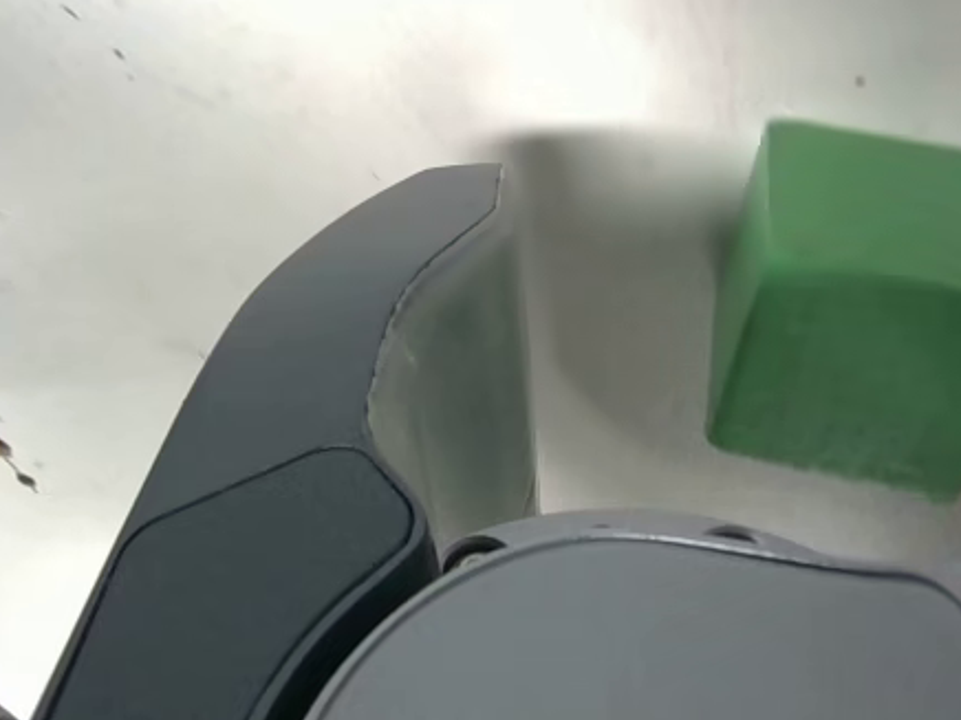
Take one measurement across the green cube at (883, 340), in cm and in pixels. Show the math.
Actual size: about 5.5 cm
Opposite edges: (851, 477), (931, 143)
Apparent size = sqrt((931 - 851)^2 + (477 - 143)^2) = 343 px
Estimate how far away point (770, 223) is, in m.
0.119
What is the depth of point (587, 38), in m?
0.144
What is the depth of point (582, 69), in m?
0.148
